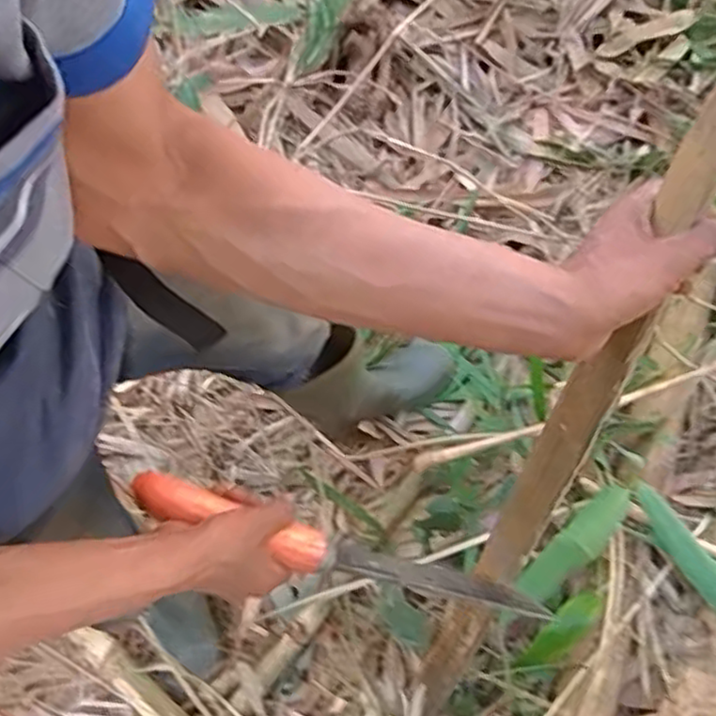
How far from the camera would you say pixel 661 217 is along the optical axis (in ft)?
1.295

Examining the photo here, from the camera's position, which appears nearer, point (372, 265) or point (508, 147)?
point (372, 265)

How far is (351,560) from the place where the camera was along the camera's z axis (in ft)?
1.872

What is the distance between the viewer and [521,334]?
0.367 meters

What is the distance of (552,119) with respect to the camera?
4.536 feet

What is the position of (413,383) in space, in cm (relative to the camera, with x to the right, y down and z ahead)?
(9.1, 4.2, 115.6)

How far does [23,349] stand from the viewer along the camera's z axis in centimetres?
39.2

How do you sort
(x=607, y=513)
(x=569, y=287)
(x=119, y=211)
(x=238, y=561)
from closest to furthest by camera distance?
(x=119, y=211), (x=569, y=287), (x=238, y=561), (x=607, y=513)

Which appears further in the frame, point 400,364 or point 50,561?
point 400,364

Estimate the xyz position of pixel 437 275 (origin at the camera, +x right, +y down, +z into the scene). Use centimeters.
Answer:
(3.9, -4.1, 35.2)

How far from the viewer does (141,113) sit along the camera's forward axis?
0.285 metres

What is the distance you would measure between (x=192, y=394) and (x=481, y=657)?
603 mm

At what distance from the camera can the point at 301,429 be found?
118.6 centimetres

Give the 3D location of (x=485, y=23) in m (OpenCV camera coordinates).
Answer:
(0.266, -0.701, 1.489)

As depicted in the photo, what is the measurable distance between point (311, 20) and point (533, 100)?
461 millimetres

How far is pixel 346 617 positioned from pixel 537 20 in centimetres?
126.0

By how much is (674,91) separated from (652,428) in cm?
78.6

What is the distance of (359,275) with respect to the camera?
0.345m

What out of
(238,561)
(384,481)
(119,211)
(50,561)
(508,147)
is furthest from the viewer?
(508,147)

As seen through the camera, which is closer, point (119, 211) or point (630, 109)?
point (119, 211)

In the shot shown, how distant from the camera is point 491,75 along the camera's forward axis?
1.412m

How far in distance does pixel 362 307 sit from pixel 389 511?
826 mm

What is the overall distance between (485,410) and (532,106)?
659 mm
